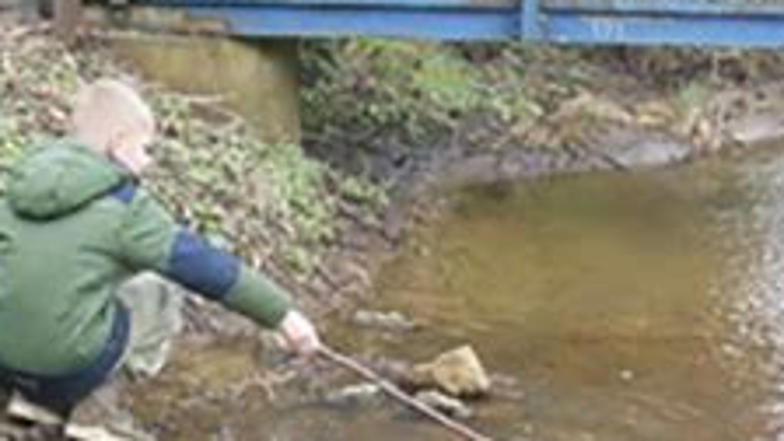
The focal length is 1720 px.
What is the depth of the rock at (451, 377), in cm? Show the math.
Edges: (409, 374), (491, 374)
Physical size ≈ 34.3 cm
Size in pixels = 491 - 409 = 82 px
Depth = focal length × physical size / size in pixels = 1720 × 34.3 / 82 = 719.5 cm
